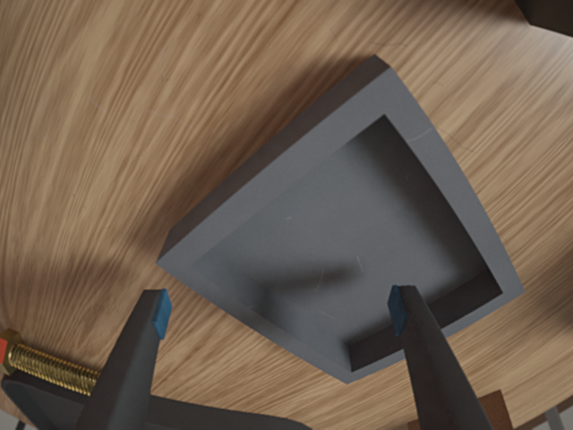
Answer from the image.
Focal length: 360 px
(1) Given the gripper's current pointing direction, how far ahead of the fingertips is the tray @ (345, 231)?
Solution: 1.4 cm.
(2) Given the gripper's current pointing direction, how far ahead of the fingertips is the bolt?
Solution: 1.1 cm.
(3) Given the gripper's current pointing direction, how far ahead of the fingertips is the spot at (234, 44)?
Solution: 1.8 cm.
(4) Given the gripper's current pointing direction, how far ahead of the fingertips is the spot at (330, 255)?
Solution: 1.5 cm.
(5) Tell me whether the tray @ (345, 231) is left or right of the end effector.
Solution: Right.
